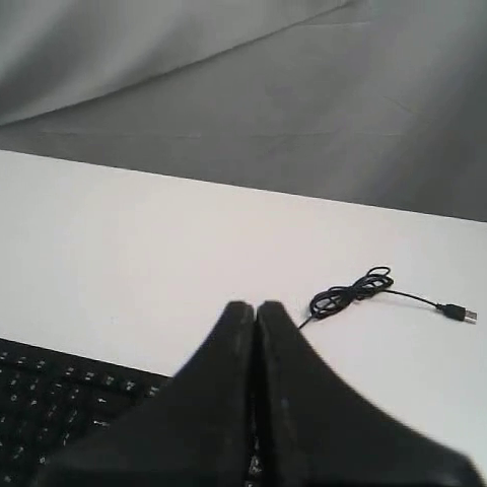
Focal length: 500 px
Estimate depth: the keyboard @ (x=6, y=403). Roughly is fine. 41 cm
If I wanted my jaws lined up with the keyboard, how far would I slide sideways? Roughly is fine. 20 cm left
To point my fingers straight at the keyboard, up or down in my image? down
